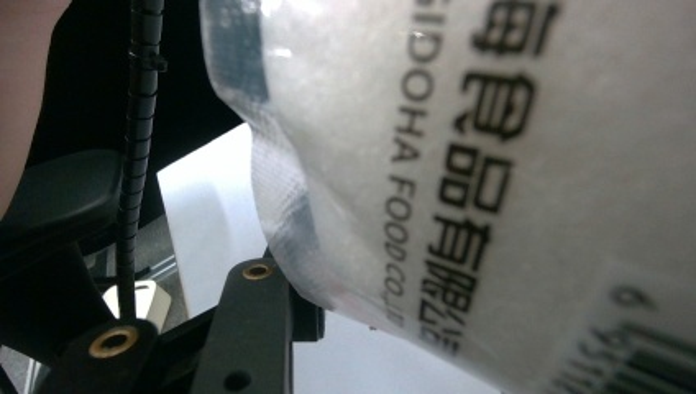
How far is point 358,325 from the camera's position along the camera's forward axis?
8.41 inches

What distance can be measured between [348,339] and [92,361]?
163mm

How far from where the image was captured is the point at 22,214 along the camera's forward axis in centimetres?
22.0

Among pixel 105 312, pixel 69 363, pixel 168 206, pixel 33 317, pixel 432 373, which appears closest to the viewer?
pixel 69 363

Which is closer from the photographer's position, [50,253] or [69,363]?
[69,363]

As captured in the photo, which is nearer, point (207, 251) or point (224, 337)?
point (224, 337)

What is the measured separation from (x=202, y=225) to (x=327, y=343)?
0.16 m

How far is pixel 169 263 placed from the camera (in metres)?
1.24

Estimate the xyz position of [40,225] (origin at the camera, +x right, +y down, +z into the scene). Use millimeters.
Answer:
(-187, 18, 215)

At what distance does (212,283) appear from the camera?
0.27m

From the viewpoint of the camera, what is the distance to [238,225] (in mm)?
298

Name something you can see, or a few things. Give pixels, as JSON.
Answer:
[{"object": "printed bag", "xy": [493, 164]}]

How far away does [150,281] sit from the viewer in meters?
1.13

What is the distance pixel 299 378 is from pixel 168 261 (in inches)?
47.80

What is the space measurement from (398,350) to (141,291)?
114.9 cm

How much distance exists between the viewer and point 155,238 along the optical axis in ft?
4.29

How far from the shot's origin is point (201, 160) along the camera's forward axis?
378 millimetres

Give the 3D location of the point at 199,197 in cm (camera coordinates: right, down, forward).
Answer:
(-14.0, 0.1, 33.7)
